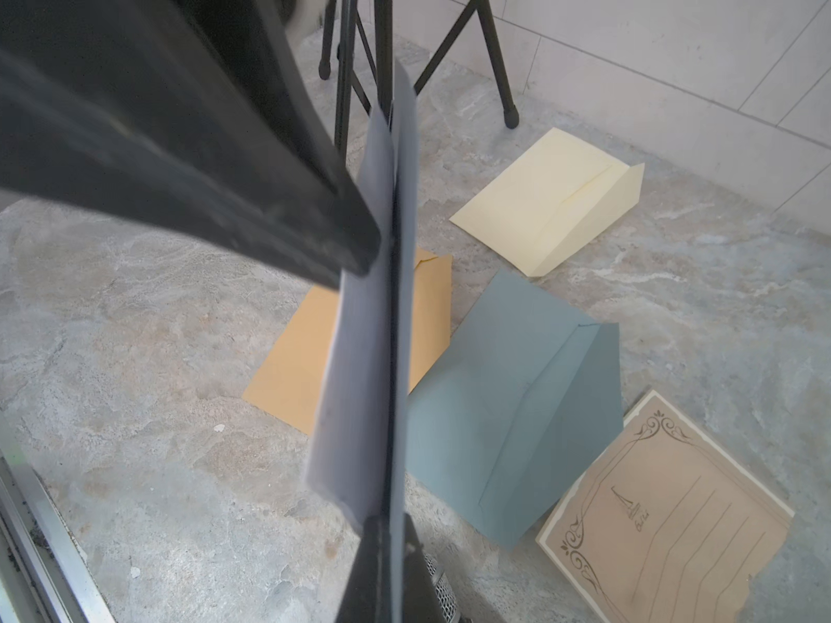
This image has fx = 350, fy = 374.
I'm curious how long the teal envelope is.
22.3 cm
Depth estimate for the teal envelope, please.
31.3 cm
